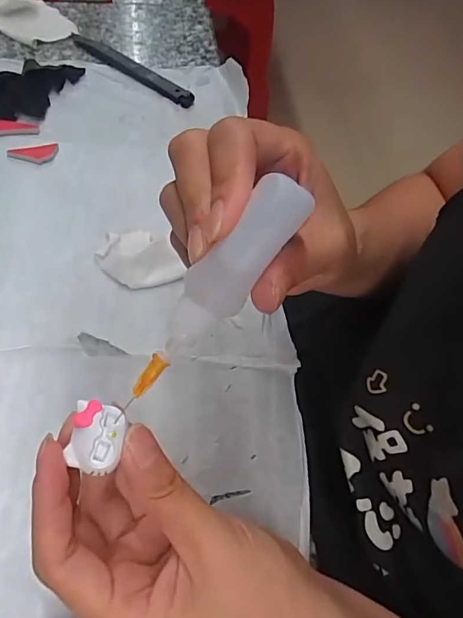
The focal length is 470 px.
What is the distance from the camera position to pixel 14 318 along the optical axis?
27.9 cm

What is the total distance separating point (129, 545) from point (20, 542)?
0.076 meters

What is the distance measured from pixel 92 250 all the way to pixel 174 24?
0.311 meters

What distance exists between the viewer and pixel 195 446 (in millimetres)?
262

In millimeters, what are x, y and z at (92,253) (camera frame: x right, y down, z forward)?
(-96, -38, 310)

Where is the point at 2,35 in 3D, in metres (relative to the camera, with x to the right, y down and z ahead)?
(-0.222, -0.265, 0.419)

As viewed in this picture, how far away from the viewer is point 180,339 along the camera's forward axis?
0.946ft

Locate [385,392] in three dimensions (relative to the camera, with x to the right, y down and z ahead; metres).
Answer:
(0.083, 0.045, 0.268)

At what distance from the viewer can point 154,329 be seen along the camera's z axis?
288mm

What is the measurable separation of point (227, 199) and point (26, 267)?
0.659 feet

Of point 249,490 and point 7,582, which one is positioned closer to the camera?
point 7,582

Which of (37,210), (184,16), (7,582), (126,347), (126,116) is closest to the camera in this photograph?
(7,582)

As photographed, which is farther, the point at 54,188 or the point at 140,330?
the point at 54,188

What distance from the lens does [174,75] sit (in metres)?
0.427

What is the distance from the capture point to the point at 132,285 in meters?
0.304

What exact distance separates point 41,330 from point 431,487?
0.230 metres

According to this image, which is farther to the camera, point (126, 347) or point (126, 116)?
point (126, 116)

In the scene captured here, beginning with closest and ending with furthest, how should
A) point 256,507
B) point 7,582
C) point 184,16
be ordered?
1. point 7,582
2. point 256,507
3. point 184,16

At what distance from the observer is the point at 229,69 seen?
430 millimetres

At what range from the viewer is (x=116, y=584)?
0.162 meters

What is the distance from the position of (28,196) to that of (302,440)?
0.832 ft

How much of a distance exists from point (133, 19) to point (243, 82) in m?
0.160

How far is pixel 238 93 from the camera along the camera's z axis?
1.377 ft
